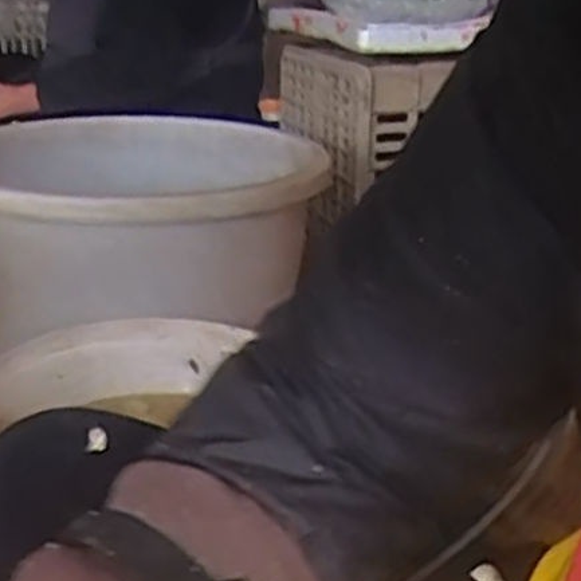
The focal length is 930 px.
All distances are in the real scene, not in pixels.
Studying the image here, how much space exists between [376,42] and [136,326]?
22.45 inches

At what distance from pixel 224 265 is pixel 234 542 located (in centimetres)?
65.1

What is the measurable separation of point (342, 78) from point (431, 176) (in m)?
1.084

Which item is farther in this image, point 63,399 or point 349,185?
point 349,185

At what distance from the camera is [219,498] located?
33.1 cm

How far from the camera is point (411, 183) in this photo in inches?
12.21

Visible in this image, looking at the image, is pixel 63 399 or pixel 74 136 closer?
pixel 63 399

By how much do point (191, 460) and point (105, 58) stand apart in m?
1.220

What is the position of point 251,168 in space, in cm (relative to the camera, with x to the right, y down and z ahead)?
(-5.4, -17.1, 129.2)

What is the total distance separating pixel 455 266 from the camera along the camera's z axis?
29.3 centimetres

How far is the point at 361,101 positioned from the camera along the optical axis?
1.309 m

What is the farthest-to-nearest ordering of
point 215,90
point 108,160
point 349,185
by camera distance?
point 215,90 → point 349,185 → point 108,160

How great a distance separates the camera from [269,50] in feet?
5.202

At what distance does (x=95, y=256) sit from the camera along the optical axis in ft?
2.911

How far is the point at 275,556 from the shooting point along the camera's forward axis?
1.085 feet

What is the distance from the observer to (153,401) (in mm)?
933

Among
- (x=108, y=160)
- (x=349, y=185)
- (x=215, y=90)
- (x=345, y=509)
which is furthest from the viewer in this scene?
(x=215, y=90)

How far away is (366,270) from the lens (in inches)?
12.70

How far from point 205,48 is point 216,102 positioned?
8.9cm

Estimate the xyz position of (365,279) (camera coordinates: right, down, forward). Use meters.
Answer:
(0.026, -0.004, 0.323)

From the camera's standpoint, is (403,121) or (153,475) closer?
(153,475)

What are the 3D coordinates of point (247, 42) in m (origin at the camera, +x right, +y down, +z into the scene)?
(-0.072, -0.423, 1.558)

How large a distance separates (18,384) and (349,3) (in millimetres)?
804
